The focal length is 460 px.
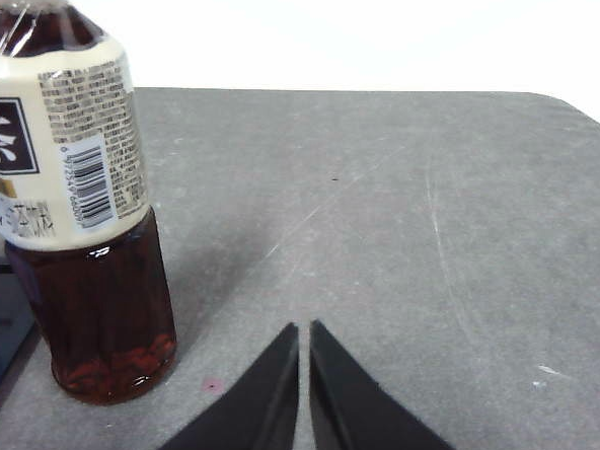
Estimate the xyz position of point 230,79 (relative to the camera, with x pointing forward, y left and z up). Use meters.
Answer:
(0.674, 0.102, 0.214)

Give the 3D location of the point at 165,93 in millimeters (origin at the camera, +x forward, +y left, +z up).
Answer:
(652, 190, 186)

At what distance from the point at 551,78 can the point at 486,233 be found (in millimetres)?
434

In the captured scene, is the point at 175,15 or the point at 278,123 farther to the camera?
the point at 175,15

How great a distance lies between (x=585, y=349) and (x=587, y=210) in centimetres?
18.9

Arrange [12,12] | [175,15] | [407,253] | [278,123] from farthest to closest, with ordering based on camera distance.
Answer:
1. [175,15]
2. [278,123]
3. [407,253]
4. [12,12]

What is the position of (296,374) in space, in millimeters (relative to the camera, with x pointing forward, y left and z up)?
(106, 1, -35)

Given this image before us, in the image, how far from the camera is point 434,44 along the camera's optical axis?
2.138ft

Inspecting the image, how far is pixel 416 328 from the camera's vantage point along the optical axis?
28.8 centimetres

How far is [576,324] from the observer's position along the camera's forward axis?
0.973ft

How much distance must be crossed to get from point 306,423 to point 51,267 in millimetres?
140

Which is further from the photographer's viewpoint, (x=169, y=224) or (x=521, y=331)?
(x=169, y=224)

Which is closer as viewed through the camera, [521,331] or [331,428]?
[331,428]

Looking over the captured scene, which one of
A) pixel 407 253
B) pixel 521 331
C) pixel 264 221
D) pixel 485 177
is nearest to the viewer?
pixel 521 331

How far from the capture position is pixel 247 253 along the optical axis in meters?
0.347

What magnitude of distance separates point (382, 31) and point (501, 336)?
493 millimetres

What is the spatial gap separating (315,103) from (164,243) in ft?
1.200

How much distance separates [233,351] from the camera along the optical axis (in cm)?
26.8

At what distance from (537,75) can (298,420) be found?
0.653m

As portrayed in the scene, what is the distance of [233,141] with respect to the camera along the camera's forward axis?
524 millimetres

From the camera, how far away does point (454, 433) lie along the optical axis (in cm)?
22.9

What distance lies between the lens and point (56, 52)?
0.499ft

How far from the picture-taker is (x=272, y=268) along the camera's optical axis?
33.4 centimetres
